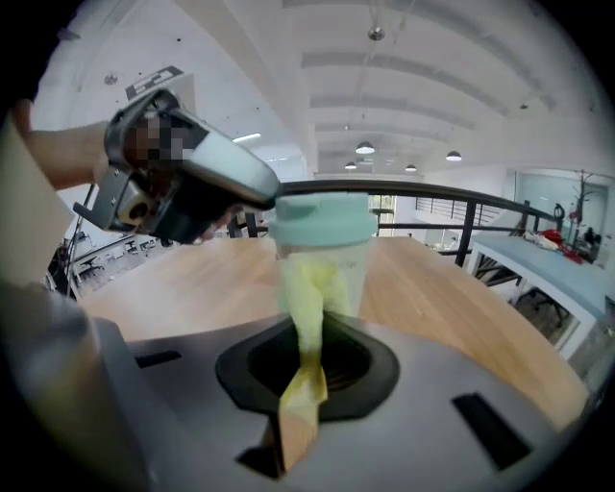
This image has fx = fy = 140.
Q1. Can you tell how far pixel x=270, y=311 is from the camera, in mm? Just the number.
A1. 240

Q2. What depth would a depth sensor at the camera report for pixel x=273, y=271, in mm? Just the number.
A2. 378

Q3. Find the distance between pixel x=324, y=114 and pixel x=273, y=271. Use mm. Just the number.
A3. 4964

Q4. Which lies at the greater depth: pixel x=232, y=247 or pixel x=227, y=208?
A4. pixel x=232, y=247

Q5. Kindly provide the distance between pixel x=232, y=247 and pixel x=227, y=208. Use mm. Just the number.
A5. 541

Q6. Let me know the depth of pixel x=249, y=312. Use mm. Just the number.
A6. 236

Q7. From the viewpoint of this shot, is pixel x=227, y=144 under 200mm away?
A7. Yes

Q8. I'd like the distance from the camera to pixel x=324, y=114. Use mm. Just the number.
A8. 3477

